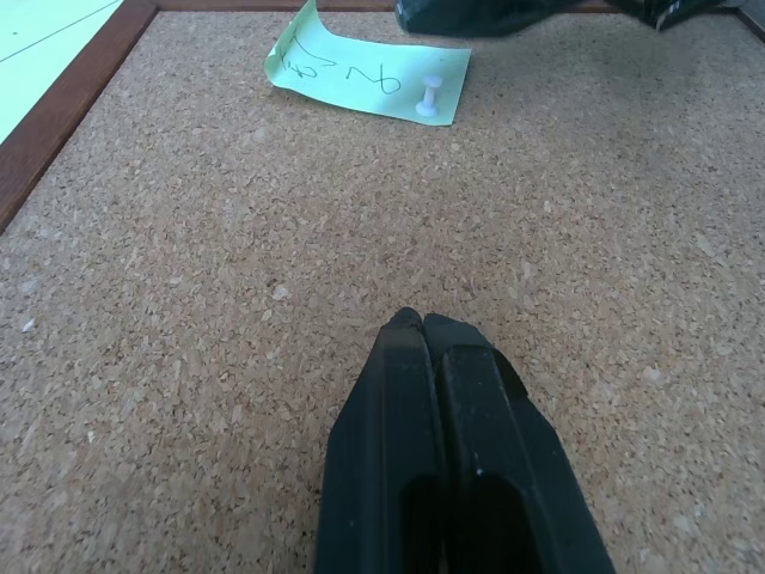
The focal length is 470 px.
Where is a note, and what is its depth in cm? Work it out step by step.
Position in the image: (365, 74)
Edges: (279, 38), (460, 96)
Apparent size = √((460 - 279)² + (96 - 38)²) = 190 px
Physical size ≈ 6.9 cm
Distance from the camera = focal length · physical size / apparent size = 470 · 6.9 / 190 = 17.1 cm
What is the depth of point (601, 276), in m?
0.117
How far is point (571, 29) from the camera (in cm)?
19.9
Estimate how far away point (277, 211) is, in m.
0.132
